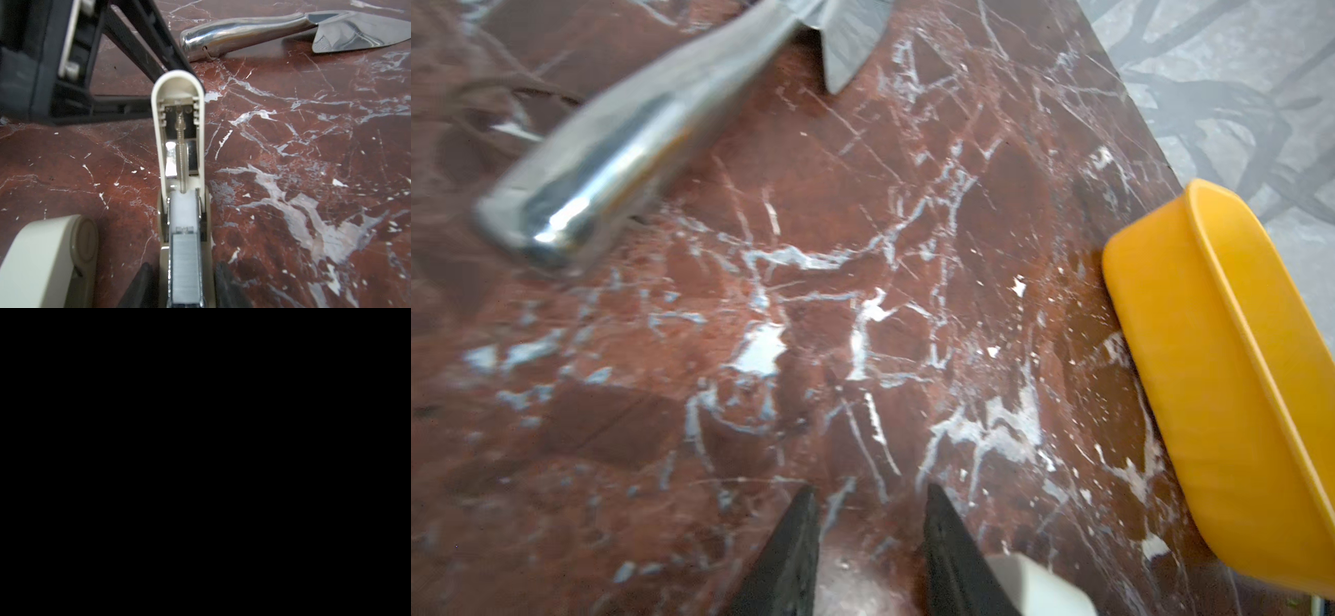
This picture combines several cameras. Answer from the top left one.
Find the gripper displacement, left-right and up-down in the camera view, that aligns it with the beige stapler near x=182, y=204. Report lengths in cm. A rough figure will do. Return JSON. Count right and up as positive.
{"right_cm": 0, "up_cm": 3}
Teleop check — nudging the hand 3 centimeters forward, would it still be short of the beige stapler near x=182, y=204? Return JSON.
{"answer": false}
